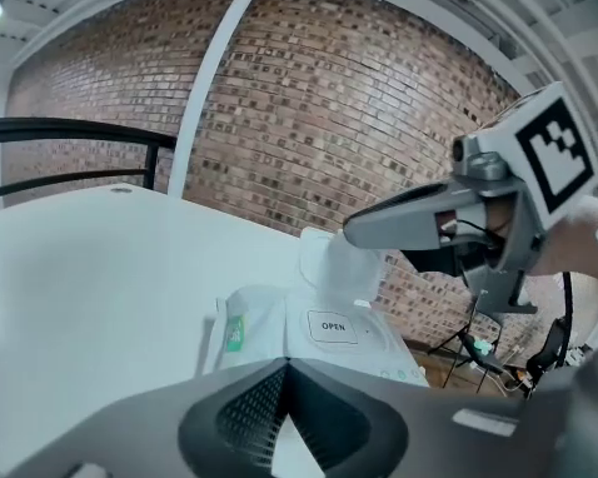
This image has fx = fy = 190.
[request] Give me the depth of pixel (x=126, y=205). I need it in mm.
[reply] 356
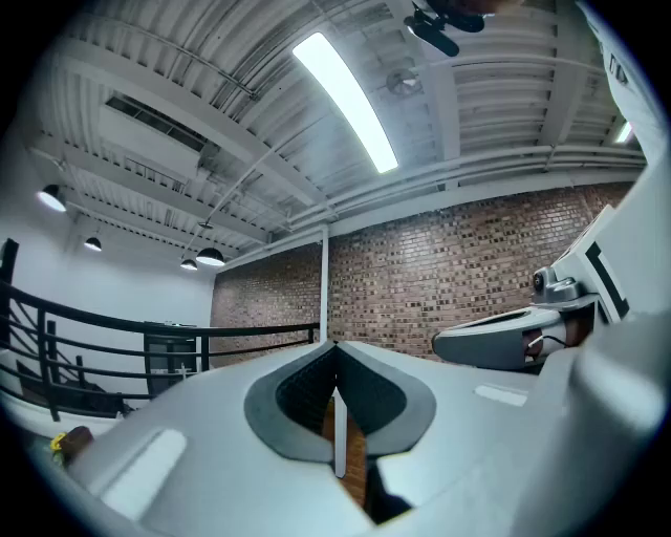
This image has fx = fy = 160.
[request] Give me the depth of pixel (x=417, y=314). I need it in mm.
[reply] 1674
